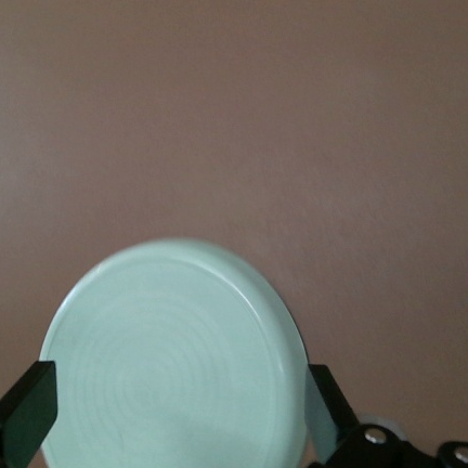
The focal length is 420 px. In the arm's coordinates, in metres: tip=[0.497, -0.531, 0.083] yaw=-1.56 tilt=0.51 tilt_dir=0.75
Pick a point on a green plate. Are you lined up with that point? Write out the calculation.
Green plate: pixel (177, 349)
Spot straight below the gripper: (232, 360)
Gap right in the image ≈ -0.031 m
Gap up in the image ≈ 0.006 m
Image right, in the arm's axes = (cos(yaw), sin(yaw)) = (cos(-1.56), sin(-1.56)) = (0.011, -1.000)
Image up, in the arm's axes = (-sin(yaw), cos(yaw)) = (1.000, 0.011)
Move = gap right * image right + gap up * image up = -0.031 * (0.011, -1.000) + 0.006 * (1.000, 0.011) = (0.006, 0.031) m
New position = tip + move = (0.497, -0.531) + (0.006, 0.031) = (0.503, -0.500) m
Distance to move = sqrt(0.006^2 + 0.031^2) = 0.032 m
Lined up (within 0.02 m)? 0.032 >= 0.02, so no
